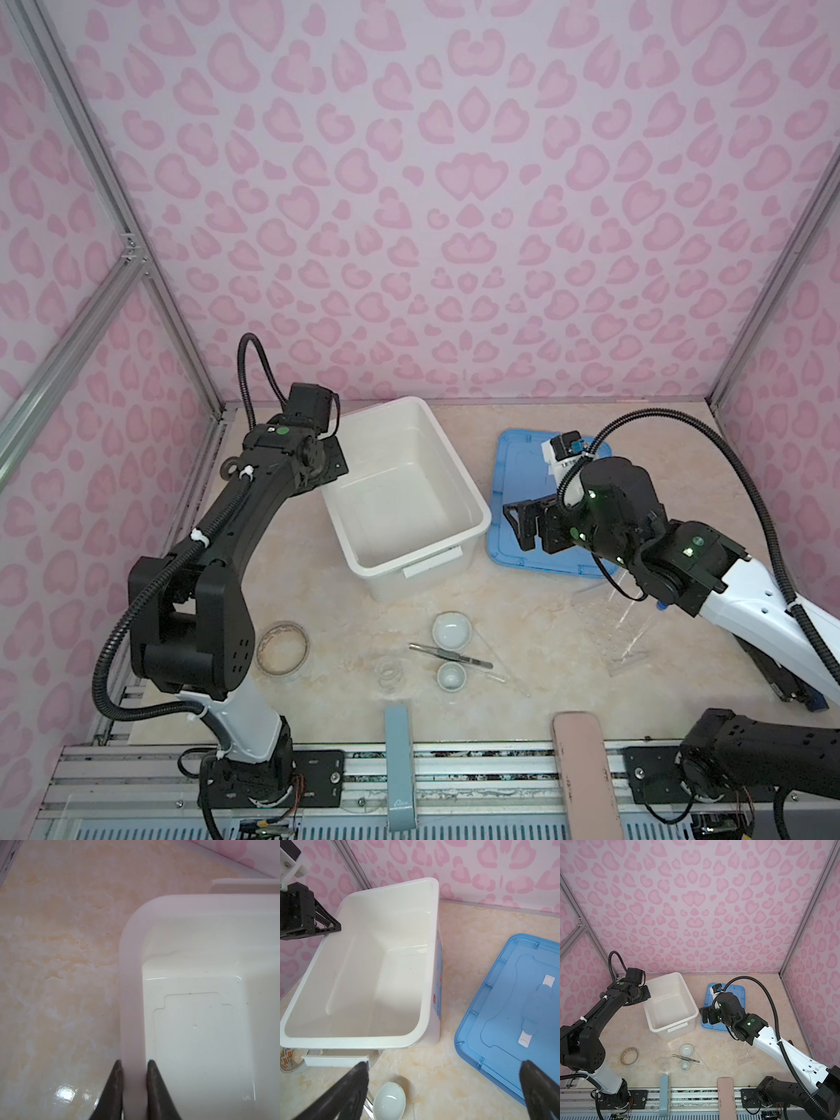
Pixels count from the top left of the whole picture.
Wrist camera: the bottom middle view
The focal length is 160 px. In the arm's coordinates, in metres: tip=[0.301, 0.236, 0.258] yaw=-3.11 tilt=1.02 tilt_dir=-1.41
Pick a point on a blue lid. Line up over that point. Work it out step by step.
Blue lid: at (500, 1009)
Going straight down, the gripper lands at: (468, 1077)
Gap right in the image ≈ 0.080 m
Gap up in the image ≈ 0.120 m
Image right, in the arm's axes = (cos(yaw), sin(yaw)) = (cos(-3.11), sin(-3.11)) = (-1.000, -0.032)
Image up, in the arm's axes = (-sin(yaw), cos(yaw)) = (0.032, -1.000)
Move = gap right * image right + gap up * image up = 0.080 * (-1.000, -0.032) + 0.120 * (0.032, -1.000) = (-0.076, -0.123) m
New position = tip + move = (0.301, 0.236) + (-0.076, -0.123) = (0.225, 0.113) m
Distance to move = sqrt((-0.076)^2 + (-0.123)^2) = 0.145 m
Already lined up (within 0.02 m)? 0.145 >= 0.02, so no
